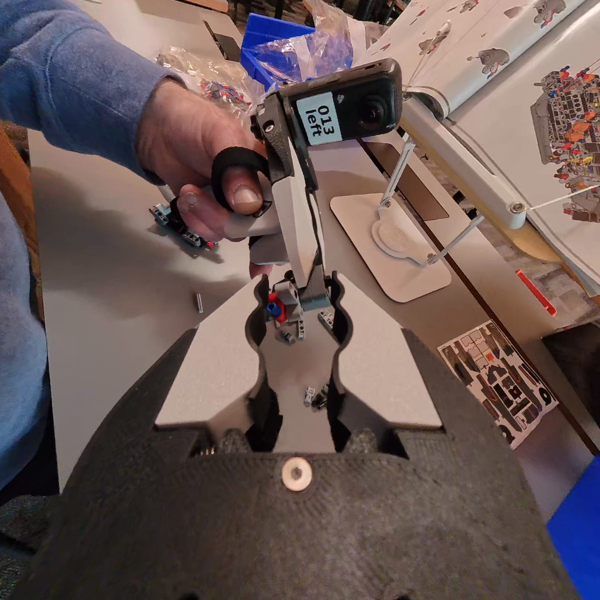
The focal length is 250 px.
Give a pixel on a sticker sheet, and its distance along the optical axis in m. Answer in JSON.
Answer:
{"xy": [497, 379], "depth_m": 0.377}

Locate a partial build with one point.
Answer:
(181, 227)

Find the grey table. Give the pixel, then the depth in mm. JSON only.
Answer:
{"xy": [113, 307], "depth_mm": 258}

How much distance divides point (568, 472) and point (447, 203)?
0.521m

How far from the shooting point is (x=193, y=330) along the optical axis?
0.301ft

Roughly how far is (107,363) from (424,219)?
57.6cm

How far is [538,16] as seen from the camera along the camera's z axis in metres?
0.254

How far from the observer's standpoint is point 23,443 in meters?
0.219

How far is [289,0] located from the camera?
3.826 meters

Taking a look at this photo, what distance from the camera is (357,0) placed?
13.166 ft

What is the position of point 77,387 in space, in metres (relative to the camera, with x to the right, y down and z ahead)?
(-0.193, 0.076, 0.219)

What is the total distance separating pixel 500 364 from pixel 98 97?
56.4 centimetres

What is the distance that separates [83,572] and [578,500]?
1.603ft

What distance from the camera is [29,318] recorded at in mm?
216

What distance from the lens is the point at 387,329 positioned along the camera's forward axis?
9.3cm

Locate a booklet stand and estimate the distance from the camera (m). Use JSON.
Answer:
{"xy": [390, 250], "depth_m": 0.429}

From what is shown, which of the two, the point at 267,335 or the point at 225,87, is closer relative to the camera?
the point at 267,335

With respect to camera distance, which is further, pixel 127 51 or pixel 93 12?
pixel 93 12

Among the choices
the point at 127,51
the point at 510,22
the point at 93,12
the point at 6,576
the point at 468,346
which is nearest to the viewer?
the point at 127,51

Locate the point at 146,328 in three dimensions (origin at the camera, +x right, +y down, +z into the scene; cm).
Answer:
(-15.8, 2.9, 25.9)

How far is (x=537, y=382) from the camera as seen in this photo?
0.395 m
